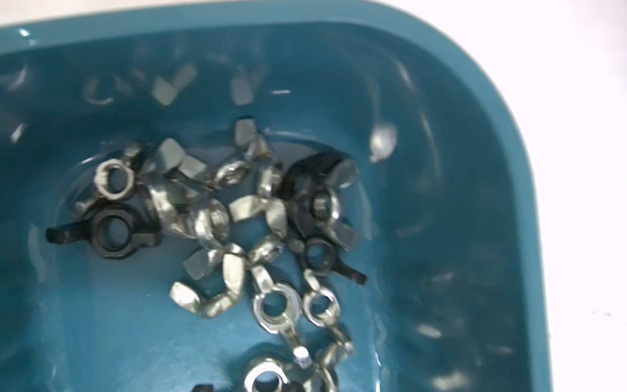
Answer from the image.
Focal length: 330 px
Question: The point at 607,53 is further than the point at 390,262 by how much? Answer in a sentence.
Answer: The point at 607,53 is 38 millimetres farther back.

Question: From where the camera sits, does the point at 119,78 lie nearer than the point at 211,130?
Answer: yes

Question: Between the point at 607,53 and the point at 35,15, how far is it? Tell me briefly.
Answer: roughly 243 millimetres

